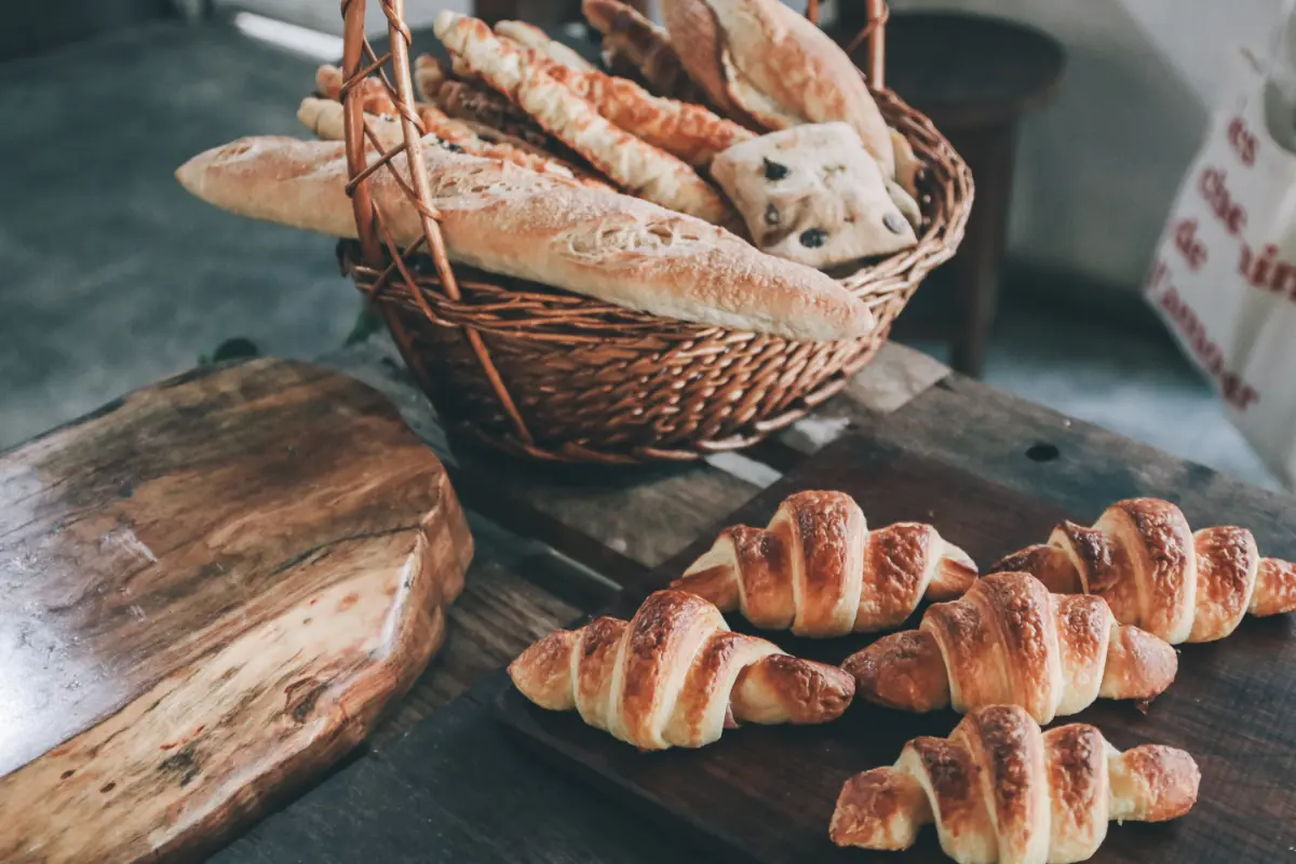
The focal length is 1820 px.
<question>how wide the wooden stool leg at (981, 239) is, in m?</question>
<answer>Roughly 0.037 m</answer>
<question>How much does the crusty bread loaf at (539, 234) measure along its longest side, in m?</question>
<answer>Roughly 0.347 m</answer>
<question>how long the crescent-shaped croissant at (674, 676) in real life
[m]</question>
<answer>Roughly 0.150 m</answer>
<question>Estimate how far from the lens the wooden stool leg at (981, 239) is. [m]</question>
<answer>Roughly 1.617 m</answer>
